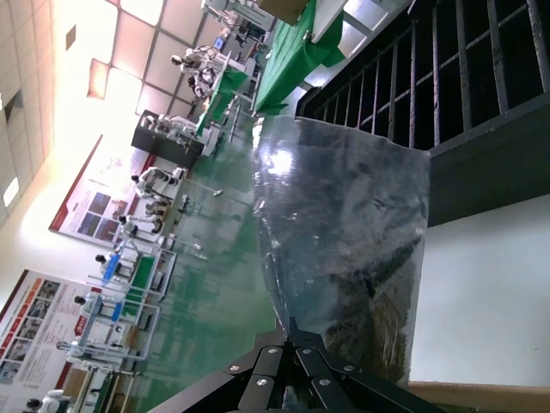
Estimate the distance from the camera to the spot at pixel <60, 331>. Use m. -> 6.42 metres
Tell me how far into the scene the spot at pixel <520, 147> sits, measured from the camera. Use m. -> 0.33 metres
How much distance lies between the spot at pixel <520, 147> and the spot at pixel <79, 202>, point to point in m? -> 8.24 metres
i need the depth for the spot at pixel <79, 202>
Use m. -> 7.27 metres
